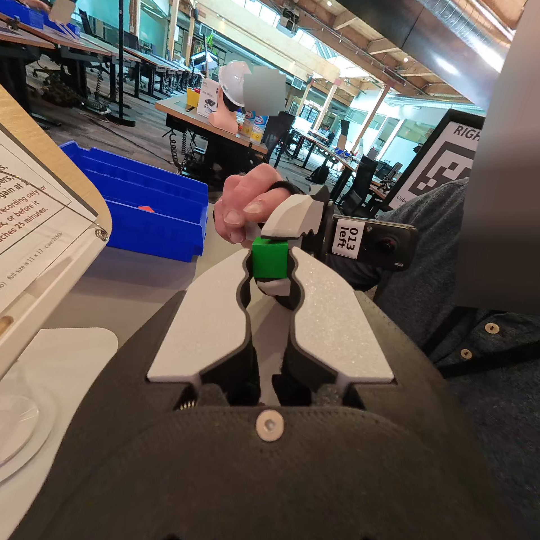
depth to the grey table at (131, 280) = 15.3 in.
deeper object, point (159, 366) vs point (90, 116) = Point (90, 116).
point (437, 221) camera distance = 14.1 in.
